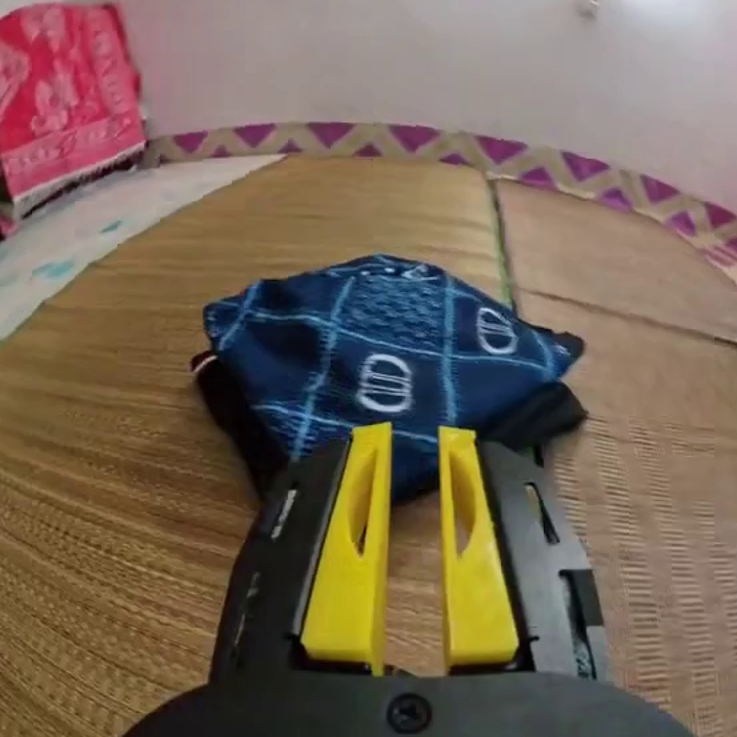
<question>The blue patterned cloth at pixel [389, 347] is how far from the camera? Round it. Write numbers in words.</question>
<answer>Thirty-eight centimetres.</answer>
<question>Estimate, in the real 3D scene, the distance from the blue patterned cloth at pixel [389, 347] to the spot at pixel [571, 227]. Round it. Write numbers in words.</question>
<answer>One hundred nine centimetres.</answer>
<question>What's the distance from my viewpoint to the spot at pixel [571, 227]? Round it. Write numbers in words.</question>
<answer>One hundred twelve centimetres.</answer>
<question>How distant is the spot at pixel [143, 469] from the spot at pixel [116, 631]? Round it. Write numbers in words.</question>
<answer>Seventeen centimetres.</answer>
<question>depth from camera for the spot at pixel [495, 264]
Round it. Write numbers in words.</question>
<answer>Eighty-one centimetres.</answer>
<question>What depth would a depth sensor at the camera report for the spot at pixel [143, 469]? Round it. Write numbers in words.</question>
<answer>Thirty-seven centimetres.</answer>
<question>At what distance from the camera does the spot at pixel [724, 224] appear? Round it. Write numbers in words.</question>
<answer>One hundred forty-one centimetres.</answer>
